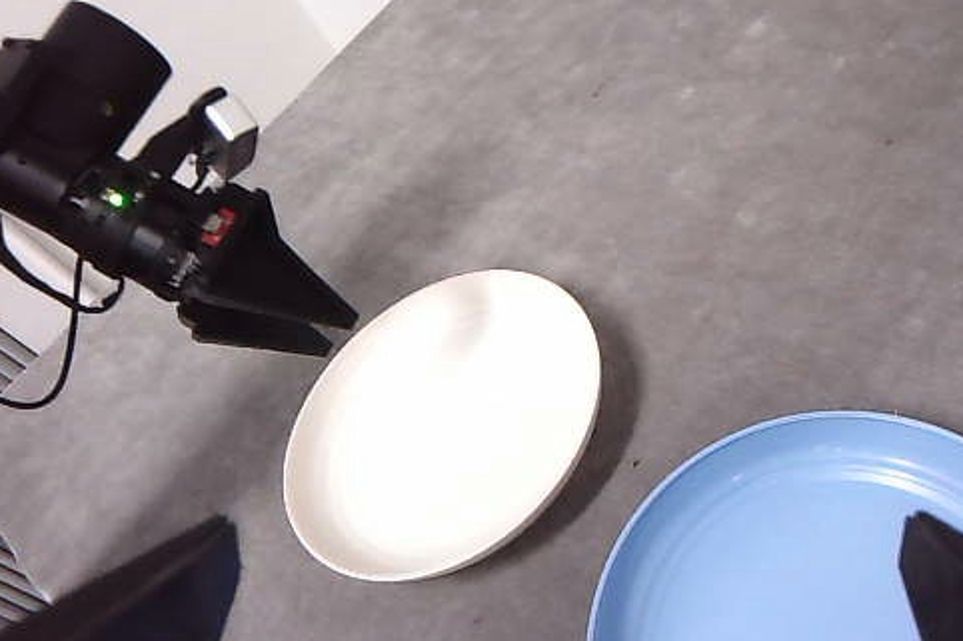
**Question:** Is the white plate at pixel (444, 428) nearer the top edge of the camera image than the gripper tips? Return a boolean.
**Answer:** True

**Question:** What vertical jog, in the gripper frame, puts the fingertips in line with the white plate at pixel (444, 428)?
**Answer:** 17.0 centimeters down

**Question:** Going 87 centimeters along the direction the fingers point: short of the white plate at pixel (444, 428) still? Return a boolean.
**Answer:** False

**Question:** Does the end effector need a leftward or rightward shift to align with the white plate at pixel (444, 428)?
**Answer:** left

